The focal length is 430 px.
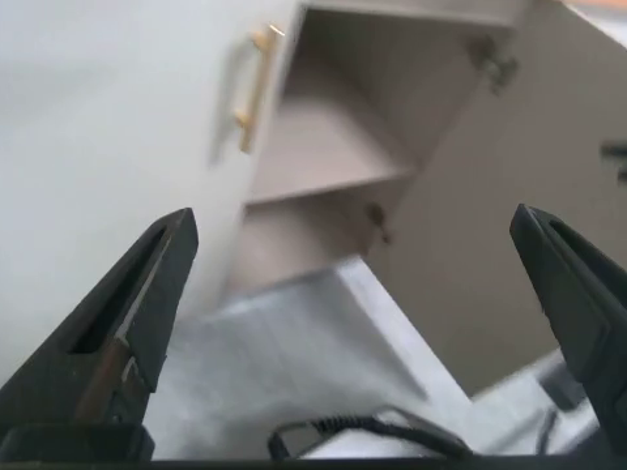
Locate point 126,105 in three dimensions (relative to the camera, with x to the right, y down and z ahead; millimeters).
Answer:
(-166, -115, 380)

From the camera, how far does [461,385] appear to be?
897 mm

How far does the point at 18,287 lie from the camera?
1.635 feet

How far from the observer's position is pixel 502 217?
2.283 ft

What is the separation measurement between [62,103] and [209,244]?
1.021 feet

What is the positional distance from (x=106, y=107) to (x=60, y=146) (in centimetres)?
5.7

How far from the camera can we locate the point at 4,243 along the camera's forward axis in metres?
0.436

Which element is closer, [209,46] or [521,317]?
[209,46]

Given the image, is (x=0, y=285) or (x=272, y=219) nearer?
(x=0, y=285)

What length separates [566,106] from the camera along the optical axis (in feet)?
1.901

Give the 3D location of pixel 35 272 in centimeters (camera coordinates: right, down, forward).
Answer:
(-32.1, 4.3, 49.4)

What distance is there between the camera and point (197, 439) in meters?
0.768

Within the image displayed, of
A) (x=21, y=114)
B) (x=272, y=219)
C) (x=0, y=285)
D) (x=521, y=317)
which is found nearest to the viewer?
(x=21, y=114)

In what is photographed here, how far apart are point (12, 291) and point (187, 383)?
40.4cm

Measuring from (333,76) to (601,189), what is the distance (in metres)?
0.580

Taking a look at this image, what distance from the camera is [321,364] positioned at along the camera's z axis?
0.936 m

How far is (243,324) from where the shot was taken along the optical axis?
0.923m

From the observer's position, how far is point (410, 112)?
80.6 centimetres

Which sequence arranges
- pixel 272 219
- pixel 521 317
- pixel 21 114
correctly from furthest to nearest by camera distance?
1. pixel 272 219
2. pixel 521 317
3. pixel 21 114

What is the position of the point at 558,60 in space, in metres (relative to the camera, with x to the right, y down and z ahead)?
(0.339, -0.242, 0.572)

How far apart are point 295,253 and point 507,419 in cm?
68.4

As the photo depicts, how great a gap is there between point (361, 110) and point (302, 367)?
56.3 cm

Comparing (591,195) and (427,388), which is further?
(427,388)
